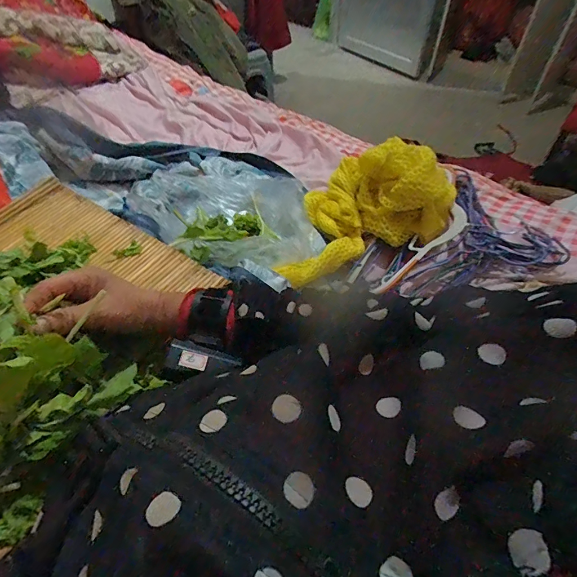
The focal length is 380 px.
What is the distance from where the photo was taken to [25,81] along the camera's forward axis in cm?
102.6

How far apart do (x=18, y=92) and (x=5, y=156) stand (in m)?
0.36

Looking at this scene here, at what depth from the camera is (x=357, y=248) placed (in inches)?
24.12

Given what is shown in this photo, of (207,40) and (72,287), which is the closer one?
(72,287)

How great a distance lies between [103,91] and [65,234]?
2.639 feet

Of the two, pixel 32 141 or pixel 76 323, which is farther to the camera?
pixel 32 141

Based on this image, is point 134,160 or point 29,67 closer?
point 134,160

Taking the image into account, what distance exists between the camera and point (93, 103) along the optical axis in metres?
1.02

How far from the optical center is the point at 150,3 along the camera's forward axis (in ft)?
5.37

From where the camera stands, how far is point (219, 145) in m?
0.89

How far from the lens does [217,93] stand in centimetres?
104.9

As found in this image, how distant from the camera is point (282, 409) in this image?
16.3 cm

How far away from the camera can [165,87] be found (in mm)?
1081

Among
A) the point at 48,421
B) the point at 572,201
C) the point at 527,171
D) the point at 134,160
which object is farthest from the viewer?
the point at 527,171

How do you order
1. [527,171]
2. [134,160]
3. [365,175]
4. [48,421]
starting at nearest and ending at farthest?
[48,421]
[365,175]
[134,160]
[527,171]

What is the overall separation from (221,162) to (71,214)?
353 mm

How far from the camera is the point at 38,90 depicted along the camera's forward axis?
1015 mm

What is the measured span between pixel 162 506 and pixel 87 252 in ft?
1.35

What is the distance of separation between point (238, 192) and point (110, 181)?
0.29m

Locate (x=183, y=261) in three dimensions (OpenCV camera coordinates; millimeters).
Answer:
(-136, -35, 487)

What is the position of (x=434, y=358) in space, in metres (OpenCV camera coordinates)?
(0.072, 0.034, 0.185)

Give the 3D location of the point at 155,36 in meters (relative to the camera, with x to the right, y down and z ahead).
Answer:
(-0.604, -1.145, 1.707)

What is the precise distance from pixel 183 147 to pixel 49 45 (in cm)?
66.9
